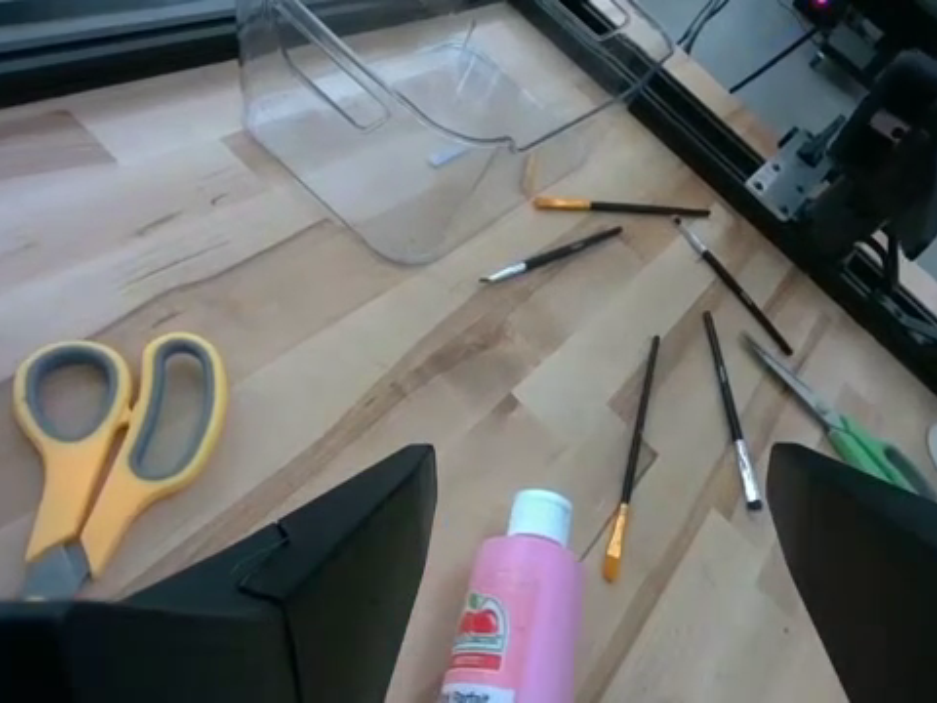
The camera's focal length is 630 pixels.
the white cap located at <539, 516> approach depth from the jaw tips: 14 cm
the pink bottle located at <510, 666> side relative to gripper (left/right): left
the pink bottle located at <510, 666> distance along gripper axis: 8 cm
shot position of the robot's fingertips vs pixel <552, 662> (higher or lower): higher
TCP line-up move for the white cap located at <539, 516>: left 1 cm and down 10 cm
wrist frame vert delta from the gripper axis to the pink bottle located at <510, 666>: down 13 cm
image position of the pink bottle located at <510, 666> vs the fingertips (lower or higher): lower
